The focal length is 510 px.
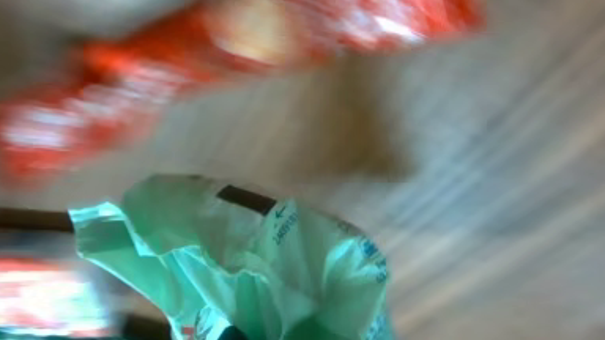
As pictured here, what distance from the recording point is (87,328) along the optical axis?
238mm

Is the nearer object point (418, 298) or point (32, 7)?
point (32, 7)

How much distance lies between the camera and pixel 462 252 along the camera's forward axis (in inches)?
7.87

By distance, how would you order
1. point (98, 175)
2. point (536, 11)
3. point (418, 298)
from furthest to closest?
point (418, 298), point (98, 175), point (536, 11)

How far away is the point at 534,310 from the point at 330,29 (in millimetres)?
159

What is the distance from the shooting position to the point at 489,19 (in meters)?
0.134

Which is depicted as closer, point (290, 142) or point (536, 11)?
point (536, 11)

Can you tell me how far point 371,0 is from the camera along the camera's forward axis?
122 mm

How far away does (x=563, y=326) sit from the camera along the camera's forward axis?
22.4 centimetres

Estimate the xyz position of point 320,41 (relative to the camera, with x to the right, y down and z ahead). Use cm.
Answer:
(0.4, -3.3, 13.0)

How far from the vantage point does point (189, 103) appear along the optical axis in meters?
0.168

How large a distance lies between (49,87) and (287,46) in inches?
3.30

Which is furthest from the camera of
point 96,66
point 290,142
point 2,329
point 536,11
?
point 2,329

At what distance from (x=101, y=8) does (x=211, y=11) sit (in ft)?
0.128

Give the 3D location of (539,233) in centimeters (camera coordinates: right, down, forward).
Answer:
(8.5, 2.3, 18.6)

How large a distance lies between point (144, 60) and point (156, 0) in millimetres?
17

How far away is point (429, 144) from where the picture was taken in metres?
0.166

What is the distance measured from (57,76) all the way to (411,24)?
0.115 meters

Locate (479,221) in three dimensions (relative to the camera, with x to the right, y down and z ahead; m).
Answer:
(0.063, 0.018, 0.186)

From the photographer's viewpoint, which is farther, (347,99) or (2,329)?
(2,329)

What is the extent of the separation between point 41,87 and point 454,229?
0.153 metres

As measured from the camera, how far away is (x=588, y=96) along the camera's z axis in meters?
0.145

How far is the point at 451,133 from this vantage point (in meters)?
0.161
